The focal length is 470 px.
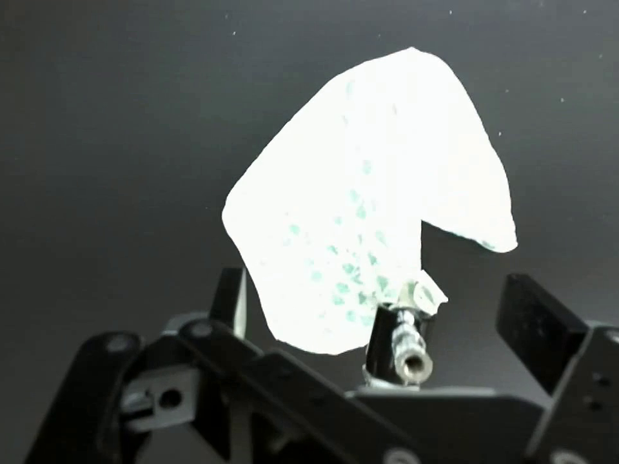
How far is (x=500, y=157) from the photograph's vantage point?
371 millimetres

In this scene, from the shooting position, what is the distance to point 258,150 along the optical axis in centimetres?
39.4

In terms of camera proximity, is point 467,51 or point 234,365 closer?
point 234,365

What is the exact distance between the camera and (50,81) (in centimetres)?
39.5

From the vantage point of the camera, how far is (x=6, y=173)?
17.06 inches

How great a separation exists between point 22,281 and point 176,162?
0.225 metres

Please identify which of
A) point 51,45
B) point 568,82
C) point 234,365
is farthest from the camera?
point 51,45

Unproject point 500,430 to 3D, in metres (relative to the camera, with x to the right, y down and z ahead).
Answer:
(0.035, 0.036, 0.088)

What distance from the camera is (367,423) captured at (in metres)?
0.076

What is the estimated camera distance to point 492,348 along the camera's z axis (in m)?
0.435

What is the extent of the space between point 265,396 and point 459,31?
330 millimetres

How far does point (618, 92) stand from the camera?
345 millimetres

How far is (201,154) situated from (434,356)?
28.1 centimetres

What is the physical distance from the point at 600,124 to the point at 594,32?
6.4 cm

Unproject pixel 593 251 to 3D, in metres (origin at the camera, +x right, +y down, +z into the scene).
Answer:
(0.226, 0.015, 0.390)

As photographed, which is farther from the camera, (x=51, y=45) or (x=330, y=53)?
(x=51, y=45)

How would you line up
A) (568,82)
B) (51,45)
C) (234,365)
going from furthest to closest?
(51,45) > (568,82) > (234,365)

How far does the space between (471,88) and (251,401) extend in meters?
0.327

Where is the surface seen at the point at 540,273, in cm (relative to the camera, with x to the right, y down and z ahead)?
(19.1, 3.5, 40.2)

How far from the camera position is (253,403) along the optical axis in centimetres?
8.9

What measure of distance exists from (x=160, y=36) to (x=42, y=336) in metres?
0.347

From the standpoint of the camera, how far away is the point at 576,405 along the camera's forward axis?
0.087 meters
